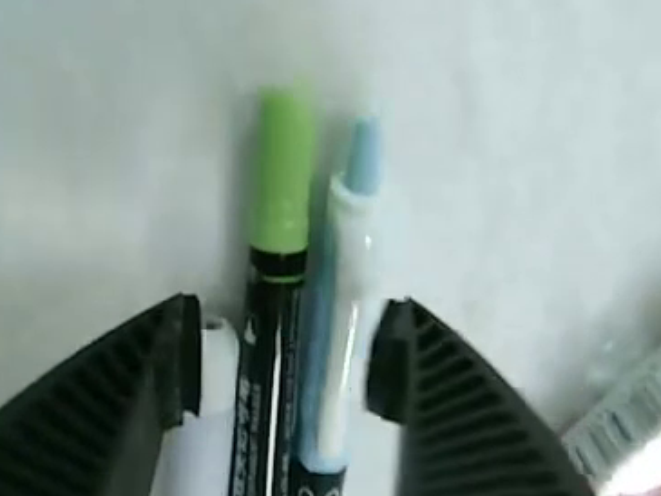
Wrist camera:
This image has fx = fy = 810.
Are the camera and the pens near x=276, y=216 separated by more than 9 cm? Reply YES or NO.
YES
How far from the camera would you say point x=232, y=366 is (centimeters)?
about 15.7 cm
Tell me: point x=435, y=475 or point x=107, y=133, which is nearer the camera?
point x=435, y=475
